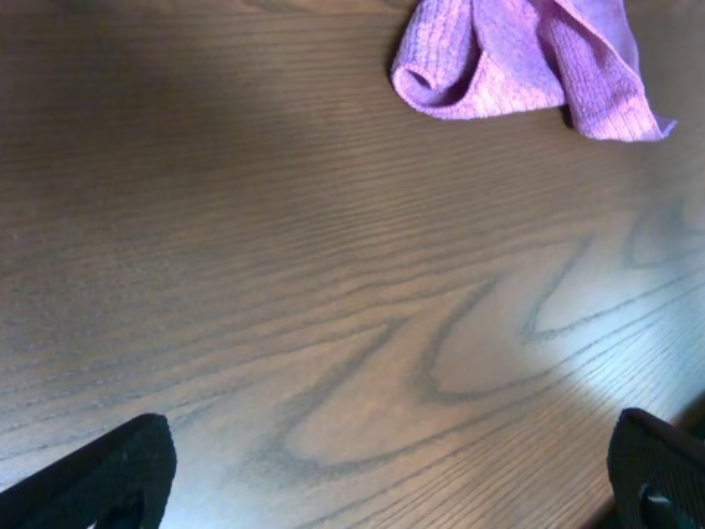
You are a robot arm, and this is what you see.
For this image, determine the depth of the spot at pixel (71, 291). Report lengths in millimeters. 202
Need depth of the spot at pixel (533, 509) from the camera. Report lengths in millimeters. 317
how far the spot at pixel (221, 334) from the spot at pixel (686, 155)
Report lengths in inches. 18.9
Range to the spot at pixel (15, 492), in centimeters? 6.8
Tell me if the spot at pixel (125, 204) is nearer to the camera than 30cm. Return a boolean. True
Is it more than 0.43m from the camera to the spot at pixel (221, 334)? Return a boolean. False
